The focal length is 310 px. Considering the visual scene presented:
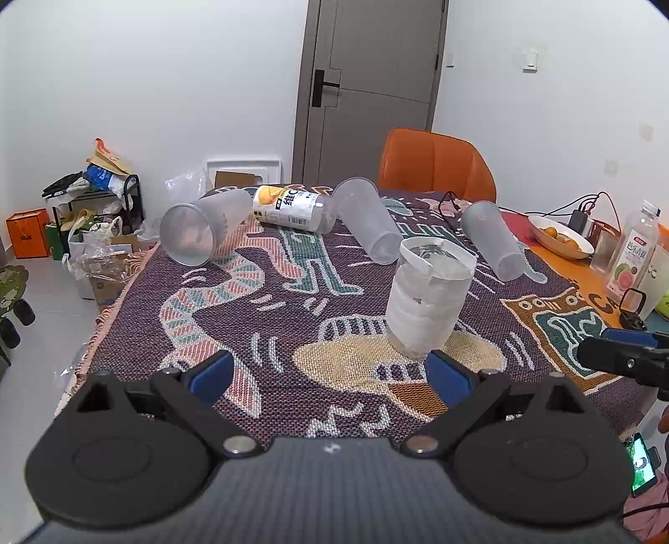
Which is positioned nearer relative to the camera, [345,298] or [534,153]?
[345,298]

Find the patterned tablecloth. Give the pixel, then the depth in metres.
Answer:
(251, 318), 0.312 metres

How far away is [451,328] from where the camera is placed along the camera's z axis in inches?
10.90

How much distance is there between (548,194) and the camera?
988 mm

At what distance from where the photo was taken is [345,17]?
1.330 metres

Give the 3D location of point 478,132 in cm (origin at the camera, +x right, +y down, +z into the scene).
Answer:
(76.1, -76.5, 136.2)

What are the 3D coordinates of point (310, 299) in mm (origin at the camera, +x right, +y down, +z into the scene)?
(-25, 22, 353)

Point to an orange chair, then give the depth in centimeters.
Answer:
(437,162), 101.5 centimeters

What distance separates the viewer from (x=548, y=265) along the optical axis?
468mm

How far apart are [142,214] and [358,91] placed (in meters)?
1.562

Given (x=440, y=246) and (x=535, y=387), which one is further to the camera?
(x=440, y=246)

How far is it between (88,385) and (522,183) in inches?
57.61

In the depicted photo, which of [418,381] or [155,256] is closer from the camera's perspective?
[418,381]

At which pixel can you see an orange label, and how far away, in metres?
[292, 206], 0.463 metres

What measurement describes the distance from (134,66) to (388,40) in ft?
5.007

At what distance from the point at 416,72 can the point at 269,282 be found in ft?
6.172

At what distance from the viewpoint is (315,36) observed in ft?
4.518

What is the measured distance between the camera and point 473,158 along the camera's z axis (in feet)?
3.289

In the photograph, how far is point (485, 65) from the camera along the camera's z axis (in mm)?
1185

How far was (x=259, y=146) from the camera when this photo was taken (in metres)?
1.704

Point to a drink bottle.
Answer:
(635, 255)
